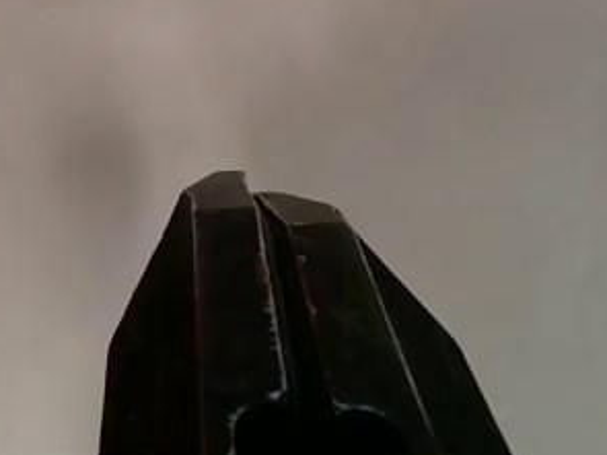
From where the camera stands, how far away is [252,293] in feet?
0.239

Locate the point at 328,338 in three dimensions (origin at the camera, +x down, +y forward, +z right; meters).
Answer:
(0.009, 0.071, 0.002)

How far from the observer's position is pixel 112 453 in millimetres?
63

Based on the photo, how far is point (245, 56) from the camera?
143 mm

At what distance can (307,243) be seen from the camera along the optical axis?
80 millimetres

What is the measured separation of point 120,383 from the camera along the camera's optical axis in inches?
2.65

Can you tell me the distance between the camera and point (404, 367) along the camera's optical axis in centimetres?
7.0

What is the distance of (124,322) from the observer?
0.242 feet

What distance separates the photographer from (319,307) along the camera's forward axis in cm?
7.3

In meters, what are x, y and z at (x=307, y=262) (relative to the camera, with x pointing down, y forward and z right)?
(0.003, 0.078, 0.000)

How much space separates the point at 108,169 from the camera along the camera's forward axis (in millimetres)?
137

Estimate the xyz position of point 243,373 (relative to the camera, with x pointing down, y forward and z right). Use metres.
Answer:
(0.012, 0.065, -0.005)
